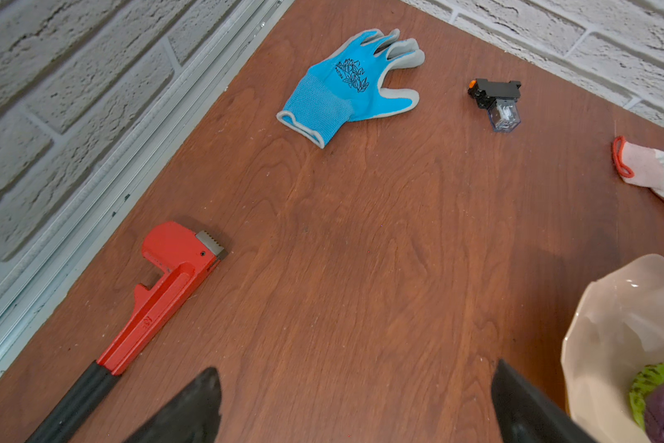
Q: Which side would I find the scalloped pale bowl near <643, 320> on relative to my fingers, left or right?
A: Right.
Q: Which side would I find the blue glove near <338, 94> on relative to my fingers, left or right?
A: Left.
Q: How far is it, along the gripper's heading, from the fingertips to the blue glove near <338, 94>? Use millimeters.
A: Around 305 millimeters.
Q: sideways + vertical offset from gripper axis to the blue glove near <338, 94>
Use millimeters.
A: Left 25 millimeters; up 58 millimeters.
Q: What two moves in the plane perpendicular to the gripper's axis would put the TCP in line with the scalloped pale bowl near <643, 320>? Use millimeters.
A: Right 305 millimeters; down 141 millimeters.
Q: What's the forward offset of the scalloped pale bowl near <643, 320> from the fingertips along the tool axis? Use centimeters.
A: Around 15.7 centimeters.
